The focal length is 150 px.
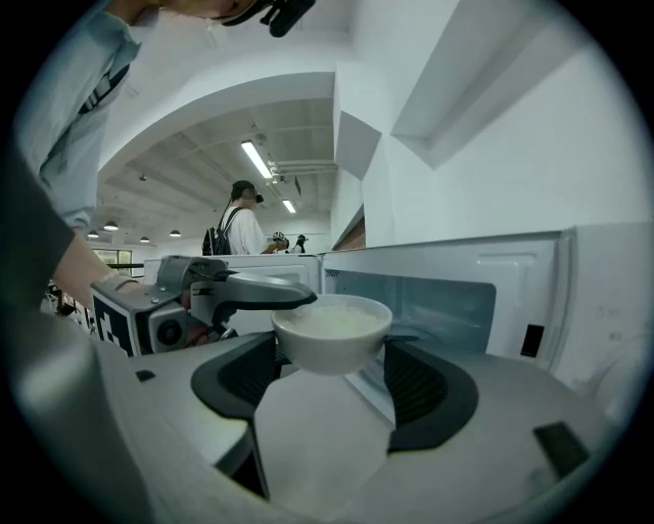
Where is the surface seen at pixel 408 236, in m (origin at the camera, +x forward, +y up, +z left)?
(0.454, 0.072, -0.253)

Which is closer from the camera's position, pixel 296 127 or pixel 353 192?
pixel 353 192

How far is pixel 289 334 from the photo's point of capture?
10.2cm

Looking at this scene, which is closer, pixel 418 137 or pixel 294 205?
pixel 418 137

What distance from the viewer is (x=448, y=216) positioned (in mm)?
420

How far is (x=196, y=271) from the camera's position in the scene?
0.388 feet

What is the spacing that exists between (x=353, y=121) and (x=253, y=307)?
0.714m

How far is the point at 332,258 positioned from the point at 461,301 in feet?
1.040

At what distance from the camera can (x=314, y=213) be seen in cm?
461.2

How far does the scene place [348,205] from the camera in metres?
1.663

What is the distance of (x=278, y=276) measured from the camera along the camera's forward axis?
0.936 ft

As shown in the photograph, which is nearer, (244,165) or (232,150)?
(232,150)

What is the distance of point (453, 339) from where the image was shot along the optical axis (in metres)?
0.265

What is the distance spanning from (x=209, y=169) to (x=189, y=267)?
409.2 cm

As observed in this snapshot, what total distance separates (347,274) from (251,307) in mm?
252

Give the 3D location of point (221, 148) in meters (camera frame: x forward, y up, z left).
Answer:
(2.210, 2.103, 2.031)

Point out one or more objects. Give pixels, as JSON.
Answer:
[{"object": "bowl", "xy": [332, 330]}, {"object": "person", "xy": [240, 228]}]

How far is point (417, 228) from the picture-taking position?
452mm
